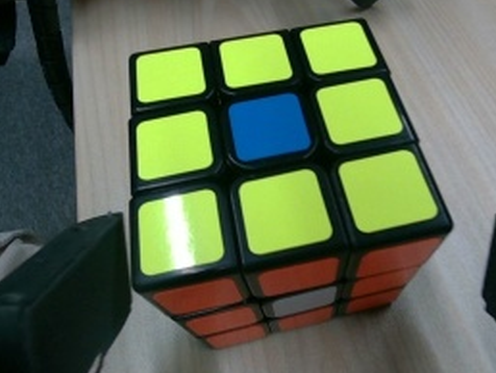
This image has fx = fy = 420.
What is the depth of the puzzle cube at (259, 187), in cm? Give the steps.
Actual size ≈ 5.5 cm
Endpoints: (132, 208), (426, 160)
Apparent size = √((426 - 132)² + (208 - 160)²) = 298 px
Depth = focal length × actual size / apparent size = 420 × 5.5 / 298 = 7.8 cm
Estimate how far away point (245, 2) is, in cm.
19.3
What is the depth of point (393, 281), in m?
0.10
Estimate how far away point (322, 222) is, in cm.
7.3
